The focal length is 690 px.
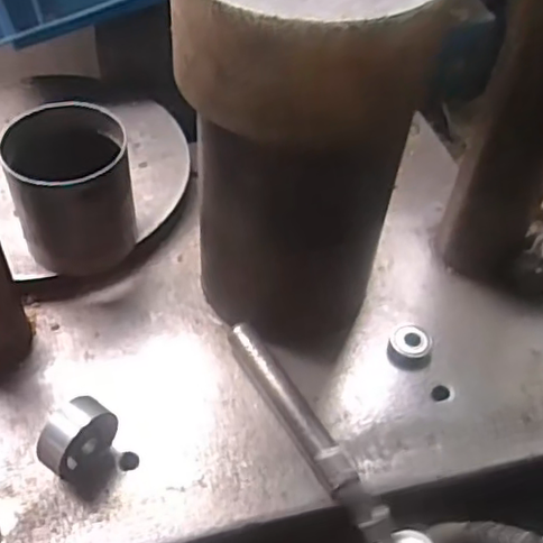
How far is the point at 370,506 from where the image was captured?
0.310 metres

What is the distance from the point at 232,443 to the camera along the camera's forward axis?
0.464 meters

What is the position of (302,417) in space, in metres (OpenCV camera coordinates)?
(0.021, 0.100, 0.463)

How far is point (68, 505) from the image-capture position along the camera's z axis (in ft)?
1.391

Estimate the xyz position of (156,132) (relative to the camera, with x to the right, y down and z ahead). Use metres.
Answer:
(-0.106, -0.123, 0.647)

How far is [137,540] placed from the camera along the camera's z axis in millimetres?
411

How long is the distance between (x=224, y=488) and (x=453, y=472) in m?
0.152

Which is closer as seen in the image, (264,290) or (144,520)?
(144,520)

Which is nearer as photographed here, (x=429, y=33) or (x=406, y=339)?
(x=429, y=33)

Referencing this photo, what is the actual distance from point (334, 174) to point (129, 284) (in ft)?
0.660

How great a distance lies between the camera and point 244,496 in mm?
437

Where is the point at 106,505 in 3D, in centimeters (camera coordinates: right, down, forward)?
(-10.7, 15.1, 42.5)

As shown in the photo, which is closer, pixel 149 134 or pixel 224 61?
pixel 224 61

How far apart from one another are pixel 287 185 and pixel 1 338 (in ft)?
0.735

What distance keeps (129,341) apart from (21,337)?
7.9 cm

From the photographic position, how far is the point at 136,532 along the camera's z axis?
41.4 centimetres

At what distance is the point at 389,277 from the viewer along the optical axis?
22.64 inches

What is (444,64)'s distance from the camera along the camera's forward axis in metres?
0.903

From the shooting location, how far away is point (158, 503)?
1.408ft

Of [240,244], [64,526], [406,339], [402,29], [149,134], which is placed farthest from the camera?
[149,134]

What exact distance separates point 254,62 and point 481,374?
0.962ft

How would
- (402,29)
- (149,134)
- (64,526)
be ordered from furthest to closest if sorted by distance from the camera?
(149,134)
(64,526)
(402,29)

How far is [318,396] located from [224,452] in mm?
80
